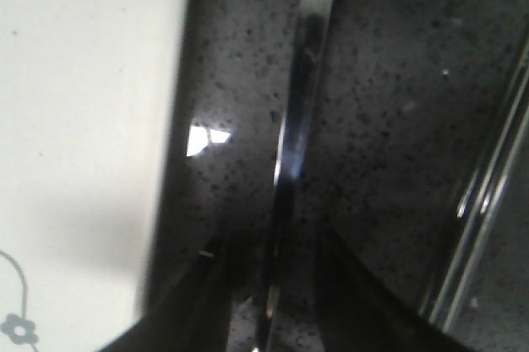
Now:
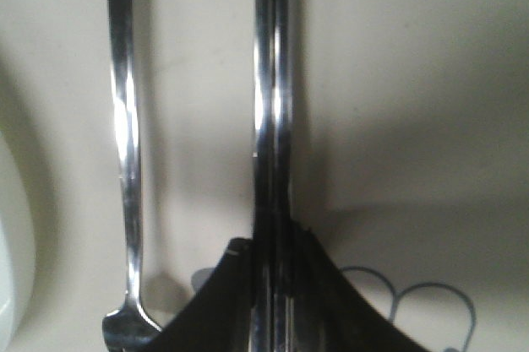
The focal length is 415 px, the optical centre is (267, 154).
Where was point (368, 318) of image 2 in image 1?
on the gripper
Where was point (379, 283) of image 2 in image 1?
out of view
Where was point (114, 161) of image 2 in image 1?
out of view
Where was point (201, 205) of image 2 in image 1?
out of view
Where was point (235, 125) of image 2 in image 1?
out of view
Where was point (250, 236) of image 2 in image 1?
on the gripper
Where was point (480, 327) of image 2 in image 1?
[30, 291]
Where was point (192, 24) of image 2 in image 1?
out of view
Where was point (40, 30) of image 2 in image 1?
out of view
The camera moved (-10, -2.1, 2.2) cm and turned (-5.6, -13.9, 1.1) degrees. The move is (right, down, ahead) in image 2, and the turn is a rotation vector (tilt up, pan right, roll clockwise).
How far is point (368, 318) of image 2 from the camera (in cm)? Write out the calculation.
In image 1: it moves with the camera, so can't triangulate
Depth ≈ 7.4 cm
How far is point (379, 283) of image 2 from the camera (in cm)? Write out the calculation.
In image 1: out of view, so can't triangulate
Depth ≈ 12.6 cm
